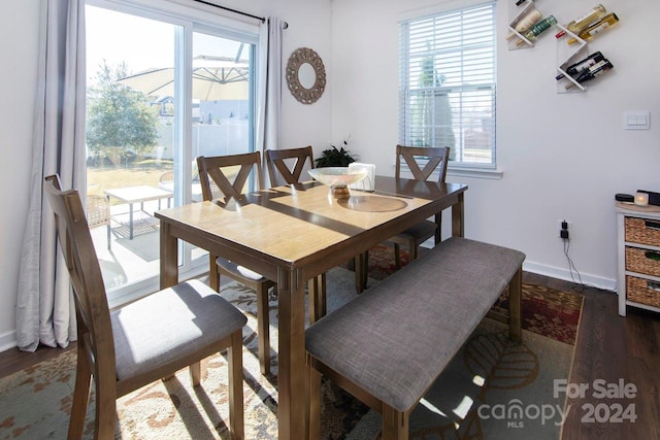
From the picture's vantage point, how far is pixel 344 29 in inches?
151

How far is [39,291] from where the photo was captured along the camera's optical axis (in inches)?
76.9

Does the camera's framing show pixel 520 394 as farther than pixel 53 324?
No

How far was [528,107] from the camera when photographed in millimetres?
2811

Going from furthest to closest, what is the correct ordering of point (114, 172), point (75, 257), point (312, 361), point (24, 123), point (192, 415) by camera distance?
point (114, 172)
point (24, 123)
point (192, 415)
point (312, 361)
point (75, 257)

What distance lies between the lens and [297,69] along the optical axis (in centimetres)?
356

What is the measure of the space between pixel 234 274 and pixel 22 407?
1.02 meters

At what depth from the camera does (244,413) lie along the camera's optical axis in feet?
4.99

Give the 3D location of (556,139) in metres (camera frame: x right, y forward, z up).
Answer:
(1.70, 2.72, 0.60)

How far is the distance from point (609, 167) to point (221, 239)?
269 cm

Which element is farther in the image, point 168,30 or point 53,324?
point 168,30

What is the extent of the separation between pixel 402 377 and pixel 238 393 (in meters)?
0.65

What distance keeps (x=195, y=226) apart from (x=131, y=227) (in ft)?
4.88

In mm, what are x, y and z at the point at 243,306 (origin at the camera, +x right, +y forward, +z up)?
(-574, 2416, -577)

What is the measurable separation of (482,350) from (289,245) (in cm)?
134

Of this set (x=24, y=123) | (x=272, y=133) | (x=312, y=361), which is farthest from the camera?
(x=272, y=133)

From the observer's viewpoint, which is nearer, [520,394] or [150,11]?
[520,394]

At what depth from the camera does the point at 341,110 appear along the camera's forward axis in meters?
3.96

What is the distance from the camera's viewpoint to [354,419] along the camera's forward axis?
1.48 metres

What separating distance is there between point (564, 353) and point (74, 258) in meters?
2.22

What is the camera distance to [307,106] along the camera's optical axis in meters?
3.75

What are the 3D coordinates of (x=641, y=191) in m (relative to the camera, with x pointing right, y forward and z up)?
(2.06, 2.39, 0.19)

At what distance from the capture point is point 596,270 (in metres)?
2.69
